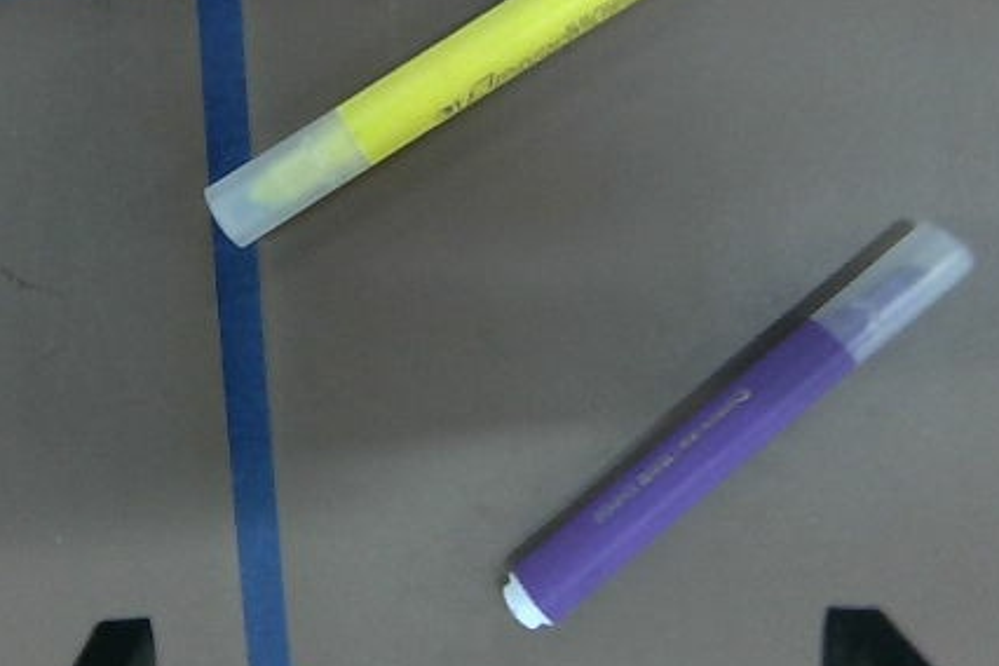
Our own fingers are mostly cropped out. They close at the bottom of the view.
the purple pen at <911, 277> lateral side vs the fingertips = right
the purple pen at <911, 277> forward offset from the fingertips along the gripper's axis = 3.8in
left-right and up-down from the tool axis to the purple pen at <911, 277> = 4.1in to the right, 1.6in up
